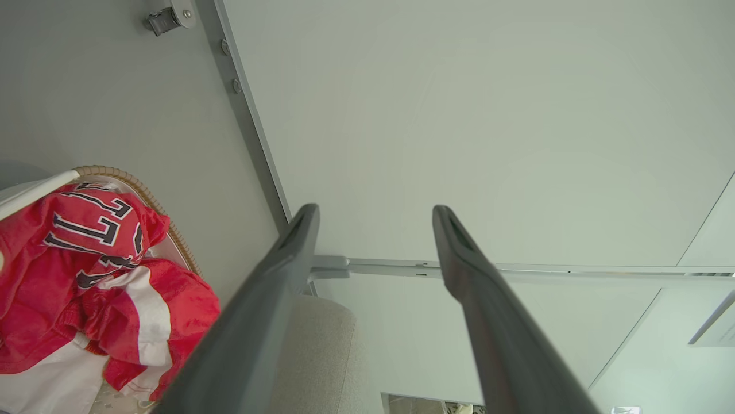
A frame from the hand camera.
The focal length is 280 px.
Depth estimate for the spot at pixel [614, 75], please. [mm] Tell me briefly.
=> Seen from the camera, the spot at pixel [614, 75] lies at a depth of 522 mm.
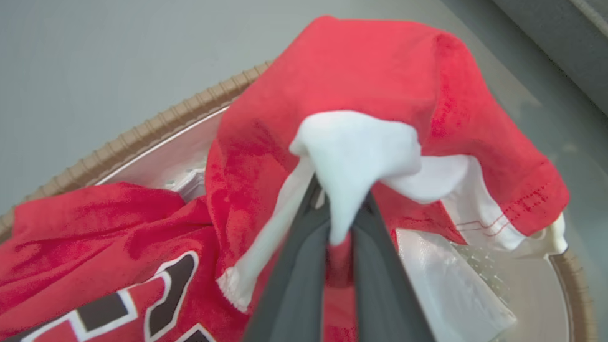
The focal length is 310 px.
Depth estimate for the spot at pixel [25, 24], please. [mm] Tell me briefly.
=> Seen from the camera, the spot at pixel [25, 24] lies at a depth of 318 mm.
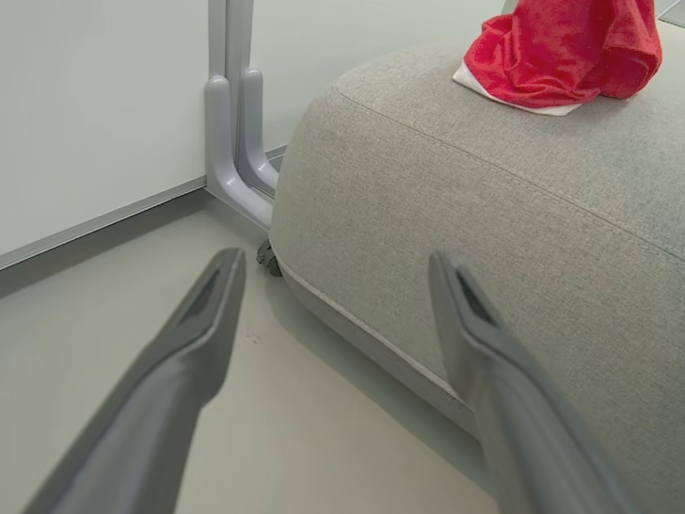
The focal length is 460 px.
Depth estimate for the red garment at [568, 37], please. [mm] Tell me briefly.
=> Seen from the camera, the red garment at [568, 37] lies at a depth of 380 mm.
